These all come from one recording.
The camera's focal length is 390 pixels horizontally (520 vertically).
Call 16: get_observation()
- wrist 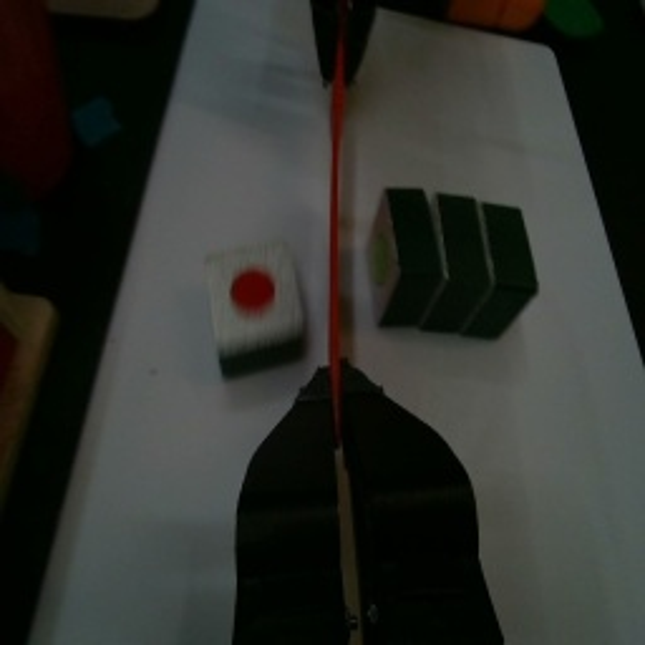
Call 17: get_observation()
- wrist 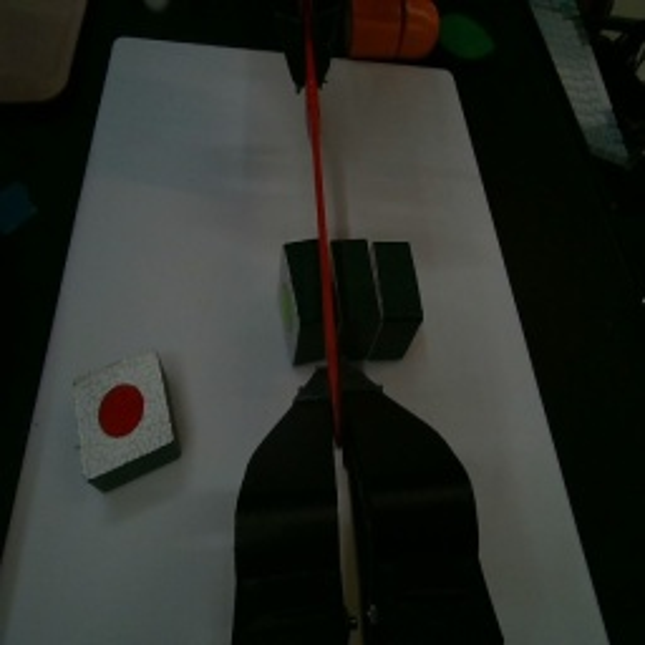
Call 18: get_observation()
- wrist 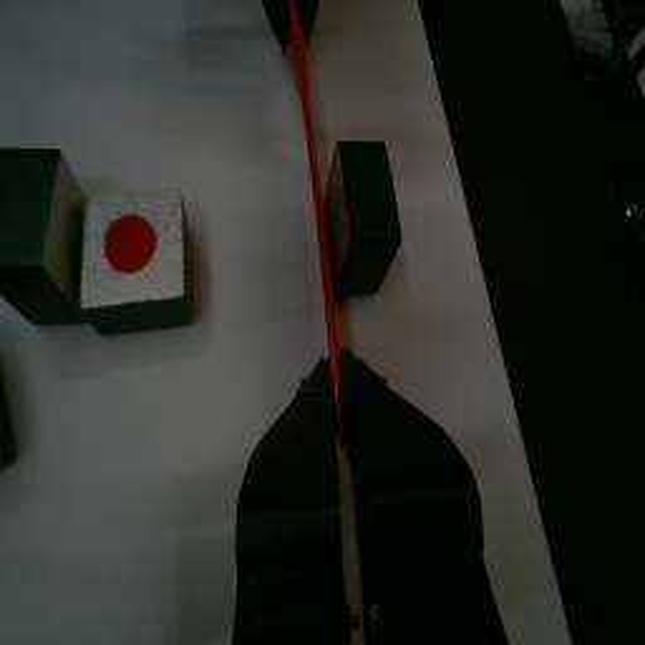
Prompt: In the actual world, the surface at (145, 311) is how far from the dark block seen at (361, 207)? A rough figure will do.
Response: About 7 centimeters.

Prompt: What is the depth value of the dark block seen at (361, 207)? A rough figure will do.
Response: About 12 centimeters.

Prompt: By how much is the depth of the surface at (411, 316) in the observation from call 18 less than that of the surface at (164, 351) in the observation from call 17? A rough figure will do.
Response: 4 centimeters.

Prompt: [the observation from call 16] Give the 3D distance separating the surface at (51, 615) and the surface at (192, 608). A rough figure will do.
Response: About 4 centimeters.

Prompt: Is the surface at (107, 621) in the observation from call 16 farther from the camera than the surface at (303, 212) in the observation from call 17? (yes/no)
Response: No.

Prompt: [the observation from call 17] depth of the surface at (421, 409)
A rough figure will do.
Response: About 19 centimeters.

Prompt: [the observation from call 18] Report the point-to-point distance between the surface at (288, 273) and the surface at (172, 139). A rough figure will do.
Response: About 6 centimeters.

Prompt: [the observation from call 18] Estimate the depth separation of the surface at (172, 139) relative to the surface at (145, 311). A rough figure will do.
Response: About 3 centimeters.

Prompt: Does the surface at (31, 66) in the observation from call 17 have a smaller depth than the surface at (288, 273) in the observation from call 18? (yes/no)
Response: No.

